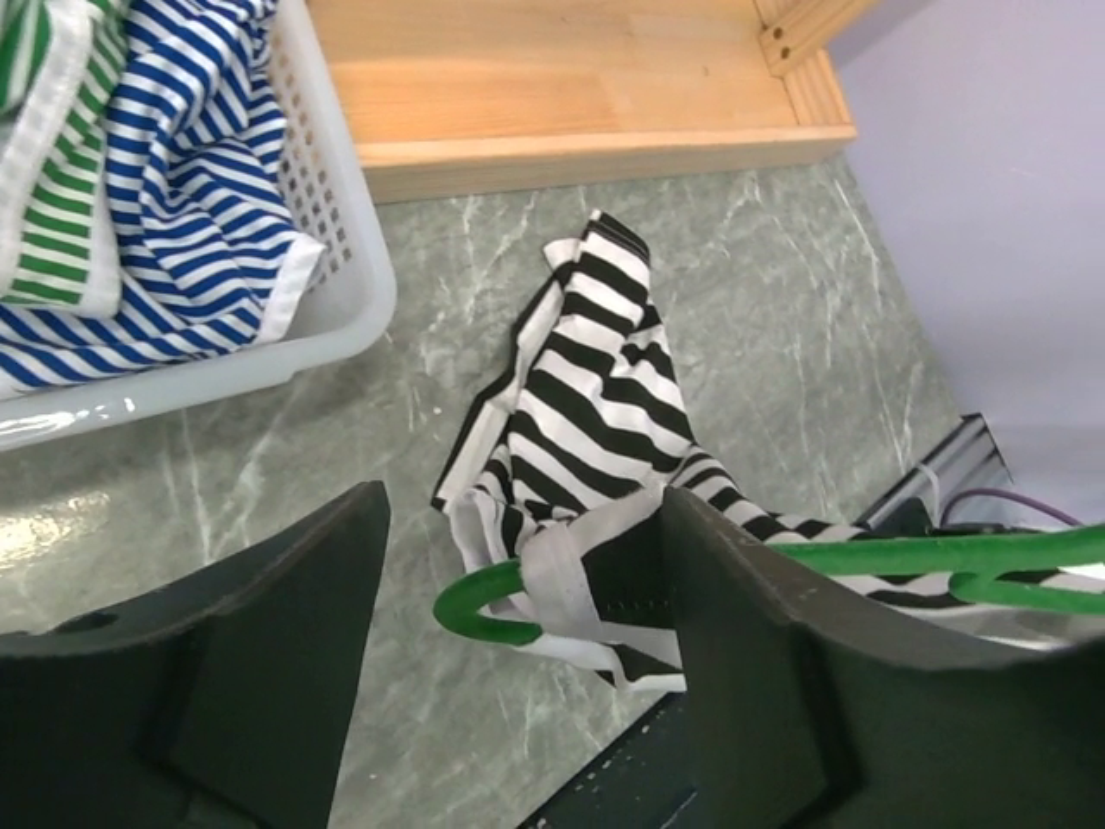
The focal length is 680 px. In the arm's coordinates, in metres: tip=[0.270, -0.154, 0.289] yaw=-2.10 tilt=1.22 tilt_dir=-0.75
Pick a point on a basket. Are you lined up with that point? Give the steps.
Basket: pixel (347, 310)
Where the gripper would land if lowered straight down: (293, 566)
Error right in the picture ≈ -0.004 m
Error up in the picture ≈ 0.119 m
Picture right, in the arm's axes = (cos(yaw), sin(yaw)) = (cos(-2.10), sin(-2.10)) = (-0.505, -0.863)
Picture up, in the arm's axes = (-sin(yaw), cos(yaw)) = (0.863, -0.505)
Move = error right × picture right + error up × picture up = -0.004 × (-0.505, -0.863) + 0.119 × (0.863, -0.505) = (0.105, -0.057) m
Target = tip + move = (0.270, -0.154) + (0.105, -0.057) = (0.375, -0.211) m
Distance to move = √(0.105² + (-0.057)²) = 0.119 m
Lined up (within 0.02 m)? 0.119 ≥ 0.02, so no
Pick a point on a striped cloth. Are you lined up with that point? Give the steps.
Striped cloth: pixel (216, 259)
Where the gripper would land if lowered straight down: (293, 566)
Error right in the picture ≈ -0.065 m
Error up in the picture ≈ 0.117 m
Picture right, in the arm's axes = (cos(yaw), sin(yaw)) = (cos(-2.10), sin(-2.10)) = (-0.505, -0.863)
Picture up, in the arm's axes = (-sin(yaw), cos(yaw)) = (0.863, -0.505)
Move = error right × picture right + error up × picture up = -0.065 × (-0.505, -0.863) + 0.117 × (0.863, -0.505) = (0.134, -0.003) m
Target = tip + move = (0.270, -0.154) + (0.134, -0.003) = (0.404, -0.157) m
Distance to move = √(0.134² + (-0.003)²) = 0.134 m
Lined up (within 0.02 m)? 0.134 ≥ 0.02, so no
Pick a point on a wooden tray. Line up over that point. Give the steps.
Wooden tray: pixel (470, 95)
Where the gripper would land if lowered straight down: (293, 566)
Error right in the picture ≈ 0.084 m
Error up in the picture ≈ 0.346 m
Picture right, in the arm's axes = (cos(yaw), sin(yaw)) = (cos(-2.10), sin(-2.10)) = (-0.505, -0.863)
Picture up, in the arm's axes = (-sin(yaw), cos(yaw)) = (0.863, -0.505)
Move = error right × picture right + error up × picture up = 0.084 × (-0.505, -0.863) + 0.346 × (0.863, -0.505) = (0.256, -0.247) m
Target = tip + move = (0.270, -0.154) + (0.256, -0.247) = (0.526, -0.401) m
Distance to move = √(0.256² + (-0.247)²) = 0.356 m
Lined up to begin with (within 0.02 m)? 0.356 ≥ 0.02, so no
